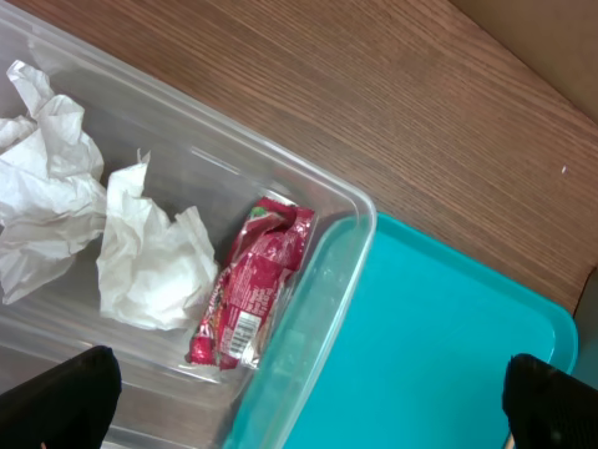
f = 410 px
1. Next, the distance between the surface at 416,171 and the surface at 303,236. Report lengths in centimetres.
~12.8 cm.
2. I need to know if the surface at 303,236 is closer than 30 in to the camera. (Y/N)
Y.
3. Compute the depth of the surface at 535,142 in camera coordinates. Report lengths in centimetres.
~39.4 cm.
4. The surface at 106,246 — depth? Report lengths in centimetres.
~25.6 cm.
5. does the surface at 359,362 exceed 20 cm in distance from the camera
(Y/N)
Y.
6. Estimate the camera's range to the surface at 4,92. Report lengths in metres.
~0.282 m.
